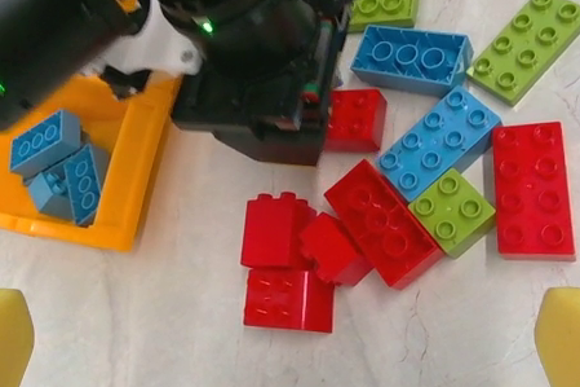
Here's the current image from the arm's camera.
### What gripper opening do I need for the small green brick at (549, 22), in cm?
3.3 centimetres

### Along whichever side is longest, how long is the blue brick at (451, 135), in cm?
Approximately 6.2 centimetres.

### How wide does the hand have to open to take the blue brick at (451, 135), in cm?
3.4 centimetres wide.

### Before I go further, how long is the small green brick at (549, 22), in cm?
6.3 centimetres or so.

